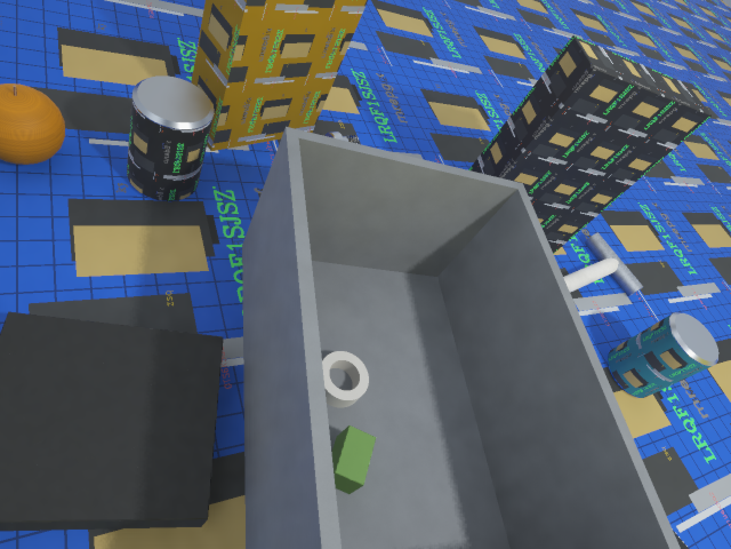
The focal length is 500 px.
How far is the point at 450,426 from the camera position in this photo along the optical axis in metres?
0.528

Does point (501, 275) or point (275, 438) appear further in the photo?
point (501, 275)

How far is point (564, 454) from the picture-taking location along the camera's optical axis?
431 mm

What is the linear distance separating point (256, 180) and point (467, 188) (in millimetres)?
262

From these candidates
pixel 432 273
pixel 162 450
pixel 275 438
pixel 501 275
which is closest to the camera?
pixel 275 438

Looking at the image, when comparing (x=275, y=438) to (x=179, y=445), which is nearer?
(x=275, y=438)

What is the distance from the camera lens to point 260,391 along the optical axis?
40.4 centimetres

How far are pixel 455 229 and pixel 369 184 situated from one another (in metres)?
0.131

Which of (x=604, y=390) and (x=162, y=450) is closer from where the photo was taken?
(x=162, y=450)

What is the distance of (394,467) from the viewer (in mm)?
476

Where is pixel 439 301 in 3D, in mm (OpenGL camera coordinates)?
(91, -33, -624)

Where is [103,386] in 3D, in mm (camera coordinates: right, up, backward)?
(-201, -86, -386)

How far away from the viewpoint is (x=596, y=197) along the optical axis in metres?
0.646

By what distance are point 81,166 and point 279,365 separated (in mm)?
338

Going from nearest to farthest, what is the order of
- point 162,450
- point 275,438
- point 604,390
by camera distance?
point 275,438 < point 162,450 < point 604,390

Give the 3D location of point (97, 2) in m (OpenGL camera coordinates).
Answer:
(-0.365, 0.369, -0.684)

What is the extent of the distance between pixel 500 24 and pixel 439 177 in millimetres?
972

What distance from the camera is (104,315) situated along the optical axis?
0.449 m

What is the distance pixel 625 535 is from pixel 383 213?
0.347 m

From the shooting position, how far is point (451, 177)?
496 mm

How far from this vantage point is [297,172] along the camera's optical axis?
0.403m

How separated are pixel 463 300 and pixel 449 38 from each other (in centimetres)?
73.8

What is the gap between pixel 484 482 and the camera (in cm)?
50.7
